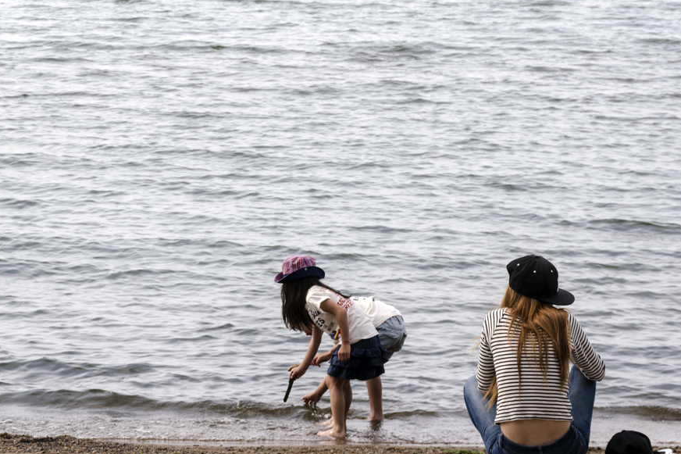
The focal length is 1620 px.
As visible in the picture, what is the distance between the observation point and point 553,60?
43.7m

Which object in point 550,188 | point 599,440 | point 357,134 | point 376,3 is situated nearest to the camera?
point 599,440

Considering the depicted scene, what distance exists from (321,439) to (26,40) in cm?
3476

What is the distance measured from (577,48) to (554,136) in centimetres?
1405

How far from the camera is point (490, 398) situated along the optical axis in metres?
8.58

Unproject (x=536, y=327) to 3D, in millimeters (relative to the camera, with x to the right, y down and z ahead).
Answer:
(955, 486, 7890)

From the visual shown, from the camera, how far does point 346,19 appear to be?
49677 mm

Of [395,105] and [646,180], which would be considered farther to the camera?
[395,105]

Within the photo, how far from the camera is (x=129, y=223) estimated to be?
74.7ft

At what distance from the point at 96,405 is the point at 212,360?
1948 millimetres

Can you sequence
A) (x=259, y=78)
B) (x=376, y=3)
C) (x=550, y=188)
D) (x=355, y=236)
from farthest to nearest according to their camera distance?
(x=376, y=3)
(x=259, y=78)
(x=550, y=188)
(x=355, y=236)

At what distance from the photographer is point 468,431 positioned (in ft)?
40.2

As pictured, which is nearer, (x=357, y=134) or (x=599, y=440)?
(x=599, y=440)

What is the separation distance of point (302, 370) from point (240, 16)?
1555 inches

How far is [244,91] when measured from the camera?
38279 millimetres

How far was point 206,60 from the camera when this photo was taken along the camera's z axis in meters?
43.0

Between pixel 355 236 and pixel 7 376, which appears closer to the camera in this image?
pixel 7 376

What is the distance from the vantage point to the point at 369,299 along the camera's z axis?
11.9m

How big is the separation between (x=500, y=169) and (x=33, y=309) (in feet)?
43.1

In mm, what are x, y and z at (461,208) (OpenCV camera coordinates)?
(1830, -284, 24606)

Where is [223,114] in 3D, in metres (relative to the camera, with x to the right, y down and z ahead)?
(-2.49, -2.40, 34.62)

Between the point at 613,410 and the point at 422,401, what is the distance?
1.54 meters

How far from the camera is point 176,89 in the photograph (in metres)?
38.1
